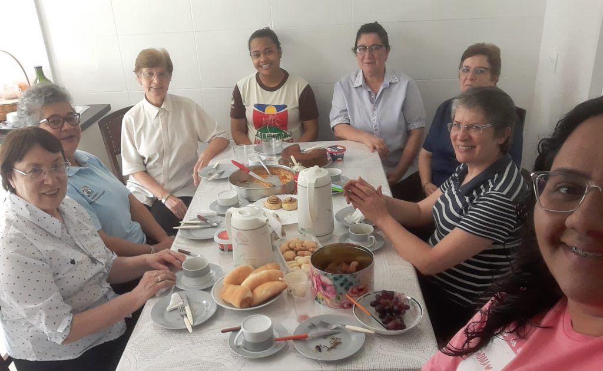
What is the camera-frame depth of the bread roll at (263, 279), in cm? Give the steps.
Edge pixels: (241, 286), (280, 270)
Physical size across the line of sight ≈ 11.2 cm
Apparent size = sqrt((280 - 241)^2 + (286 - 270)^2) = 42 px
Focal length ≈ 470 px
Depth = focal length * physical size / apparent size = 470 * 11.2 / 42 = 125.3 cm
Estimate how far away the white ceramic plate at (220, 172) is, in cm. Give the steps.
Edge pixels: (198, 175), (236, 168)
Physical size across the line of sight ≈ 18.2 cm
Apparent size = sqrt((236 - 198)^2 + (175 - 168)^2) = 39 px
Depth = focal length * physical size / apparent size = 470 * 18.2 / 39 = 219.3 cm
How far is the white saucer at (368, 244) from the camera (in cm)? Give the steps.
Edge pixels: (342, 234), (383, 246)
Physical size across the line of sight ≈ 14.1 cm
Apparent size = sqrt((383 - 342)^2 + (246 - 234)^2) = 43 px
Depth = focal length * physical size / apparent size = 470 * 14.1 / 43 = 154.1 cm
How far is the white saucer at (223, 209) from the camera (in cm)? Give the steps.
Edge pixels: (209, 206), (249, 203)
Physical size across the line of sight ≈ 15.8 cm
Apparent size = sqrt((249 - 209)^2 + (206 - 203)^2) = 40 px
Depth = focal length * physical size / apparent size = 470 * 15.8 / 40 = 185.7 cm
